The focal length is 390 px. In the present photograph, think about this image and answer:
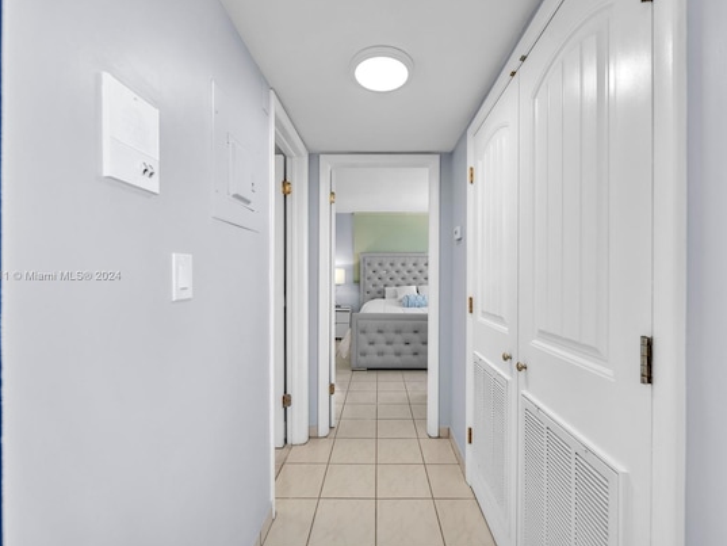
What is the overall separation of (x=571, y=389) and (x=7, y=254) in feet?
4.06

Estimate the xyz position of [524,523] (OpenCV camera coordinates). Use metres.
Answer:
(0.58, 0.90, 1.38)

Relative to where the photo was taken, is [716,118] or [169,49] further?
[169,49]

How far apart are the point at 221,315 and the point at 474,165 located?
1.54 metres

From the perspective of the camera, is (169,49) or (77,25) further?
(169,49)

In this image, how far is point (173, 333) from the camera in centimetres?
105

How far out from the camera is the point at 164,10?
1.00 m

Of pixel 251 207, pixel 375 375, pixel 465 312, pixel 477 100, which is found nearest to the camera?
pixel 251 207

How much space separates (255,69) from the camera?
1.70 m

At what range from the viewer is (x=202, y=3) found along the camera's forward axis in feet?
3.93

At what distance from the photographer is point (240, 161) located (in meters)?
1.47

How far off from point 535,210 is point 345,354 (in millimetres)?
4859

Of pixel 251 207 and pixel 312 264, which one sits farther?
pixel 312 264

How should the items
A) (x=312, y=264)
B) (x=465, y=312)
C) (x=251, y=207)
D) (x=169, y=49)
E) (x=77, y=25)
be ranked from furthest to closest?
(x=312, y=264), (x=465, y=312), (x=251, y=207), (x=169, y=49), (x=77, y=25)

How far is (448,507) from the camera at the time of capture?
2010 millimetres

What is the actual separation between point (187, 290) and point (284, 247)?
1748 mm

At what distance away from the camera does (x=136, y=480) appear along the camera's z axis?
89 centimetres

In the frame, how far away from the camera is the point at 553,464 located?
3.82 feet

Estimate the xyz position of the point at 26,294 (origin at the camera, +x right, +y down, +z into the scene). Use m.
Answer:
(-0.52, 0.03, 0.63)

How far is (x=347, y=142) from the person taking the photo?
8.87ft

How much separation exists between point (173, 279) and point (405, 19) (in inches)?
45.6

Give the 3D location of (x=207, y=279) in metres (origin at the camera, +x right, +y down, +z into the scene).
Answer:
(-0.48, 0.02, 1.24)

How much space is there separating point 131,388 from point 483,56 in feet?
5.47
